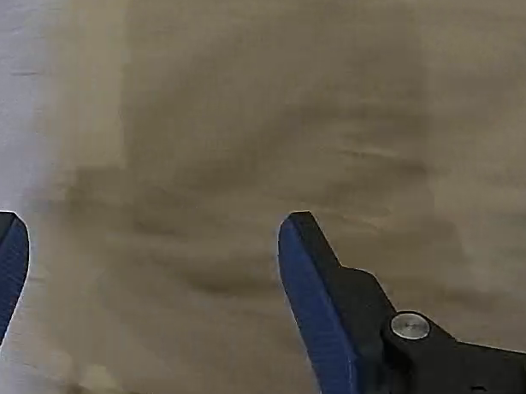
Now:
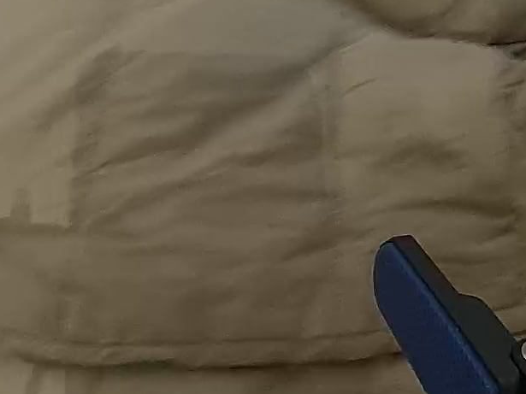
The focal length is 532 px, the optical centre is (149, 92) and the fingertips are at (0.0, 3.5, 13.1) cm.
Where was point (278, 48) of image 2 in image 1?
[514, 35]
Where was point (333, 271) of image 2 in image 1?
out of view
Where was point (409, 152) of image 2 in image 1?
out of view
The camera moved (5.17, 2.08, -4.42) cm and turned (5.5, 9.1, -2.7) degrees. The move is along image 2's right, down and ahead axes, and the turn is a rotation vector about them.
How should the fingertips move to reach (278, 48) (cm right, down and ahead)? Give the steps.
Same point in image 1: (514, 35)
Lens distortion: too large to triangulate
Estimated depth ≈ 22.5 cm
Right of the camera = (x - centre x) * depth / focal length = (278 - 149) * 22.5 / 532 = 5.5 cm
Down from the camera = (y - centre y) * depth / focal length = (48 - 92) * 22.5 / 532 = -1.9 cm
From the fingertips = (right, down, depth) - fingertips = (5.5, -1.9, 22.5) - (0.0, 3.5, 13.1) = (5.5, -5.4, 9.4) cm
If I closed now, would that point be between the fingertips? no
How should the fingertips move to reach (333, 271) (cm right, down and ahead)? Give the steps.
Same point in image 1: out of view, so can't triangulate
Estimated depth ≈ 18.4 cm
Right of the camera ≈ 7.0 cm
Down from the camera ≈ 6.8 cm
From the fingertips = (right, down, depth) - fingertips = (7.0, 6.8, 18.4) - (0.0, 3.5, 13.1) = (7.0, 3.3, 5.3) cm
If I closed now, would that point be between the fingertips? no
